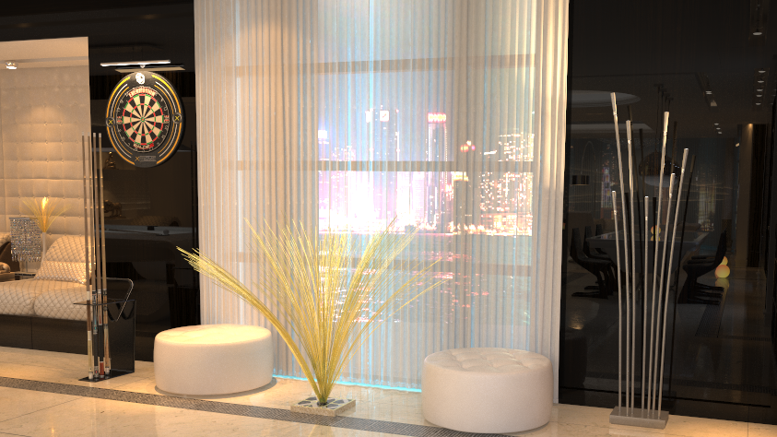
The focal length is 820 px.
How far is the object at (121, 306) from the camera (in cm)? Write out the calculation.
Edge pixels: (93, 291), (117, 321)
Physical size ~ 25.7 cm
Size in pixels = sqrt((117 - 93)**2 + (321 - 291)**2) = 38 px
Distance = focal length * physical size / size in pixels = 820 * 25.7 / 38 = 554.6 cm
